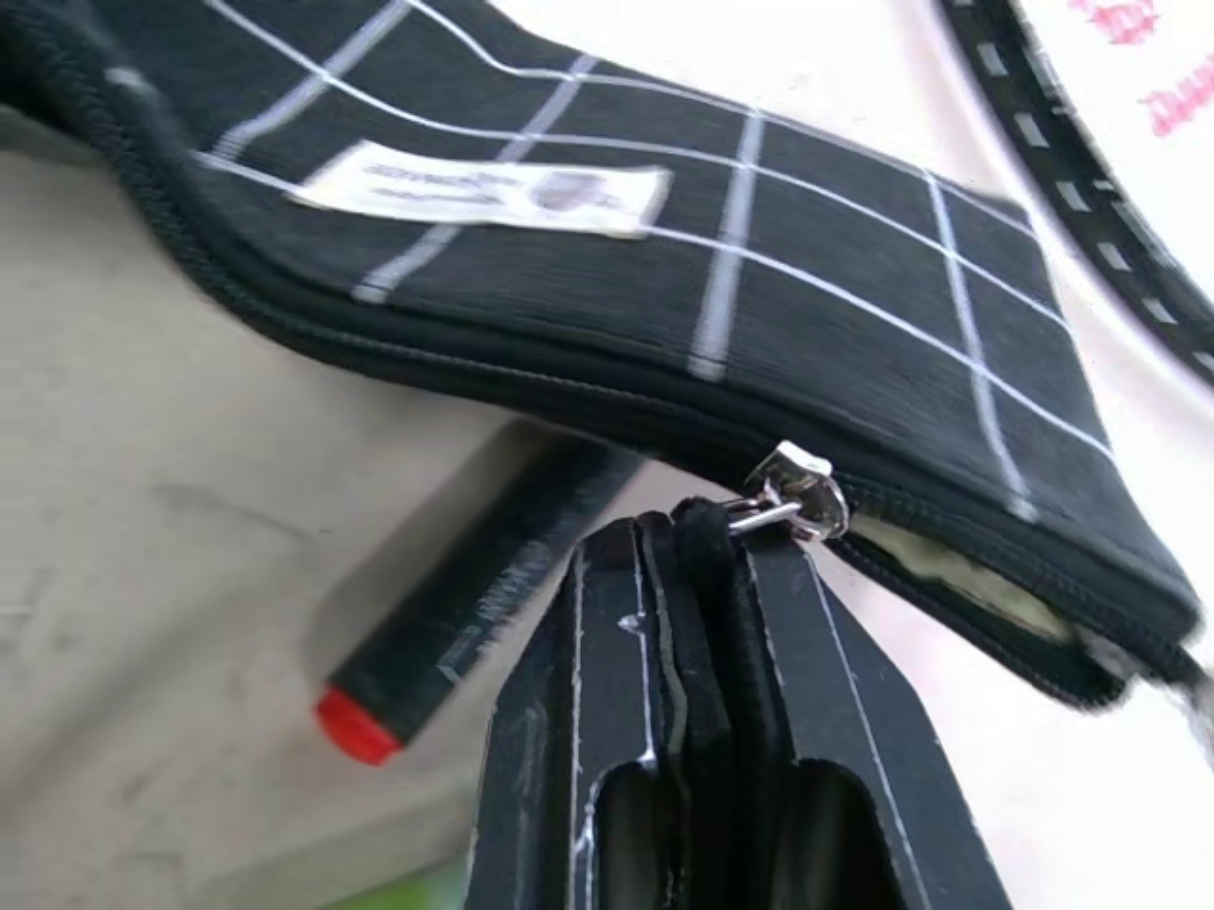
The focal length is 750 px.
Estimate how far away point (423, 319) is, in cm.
8.9
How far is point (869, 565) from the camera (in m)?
0.098
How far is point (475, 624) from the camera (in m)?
0.135
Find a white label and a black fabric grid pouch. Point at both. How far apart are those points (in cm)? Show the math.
White label: pixel (376, 181), depth: about 11.0 cm
Black fabric grid pouch: pixel (816, 294), depth: about 10.5 cm
Difference across the image: about 6.6 cm
Depth difference = 11.0 - 10.5 = 0.5 cm
Distance = sqrt(difference across the image^2 + depth difference^2) = sqrt(6.6^2 + 0.5^2) = 6.6 cm
